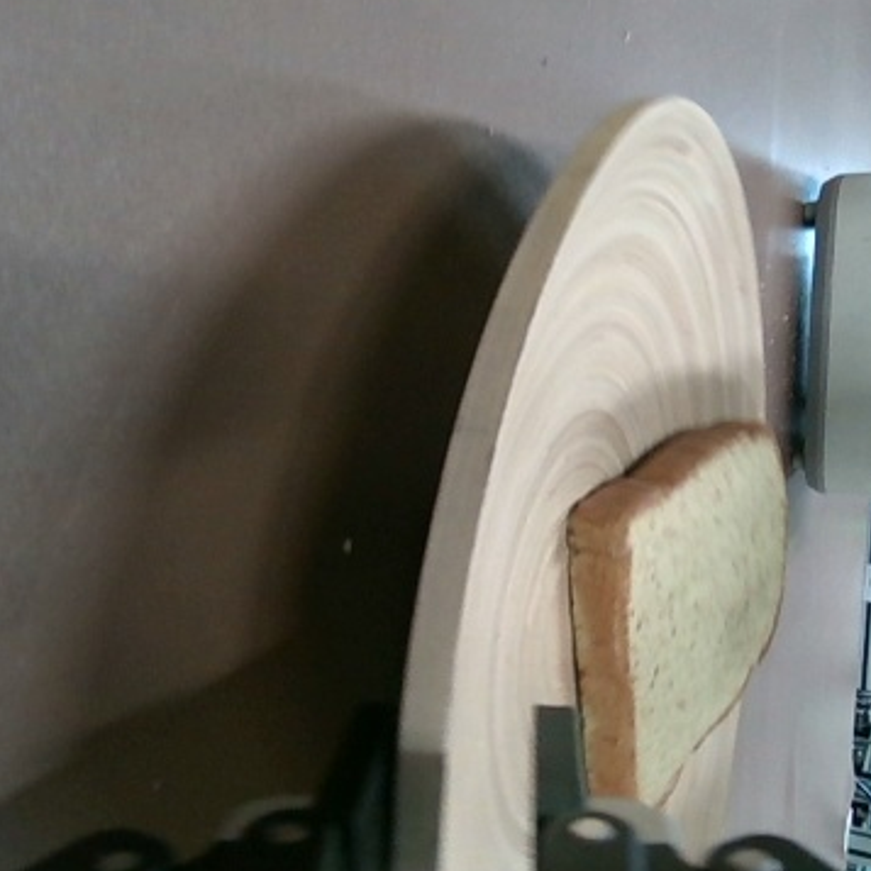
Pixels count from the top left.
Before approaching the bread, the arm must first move 57 millimetres right and 0 millimetres up.
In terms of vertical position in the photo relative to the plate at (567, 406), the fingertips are further down.
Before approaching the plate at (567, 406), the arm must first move 21 millimetres right and 64 millimetres up.
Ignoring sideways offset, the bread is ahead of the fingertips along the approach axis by 132 millimetres.
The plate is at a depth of 240 millimetres.
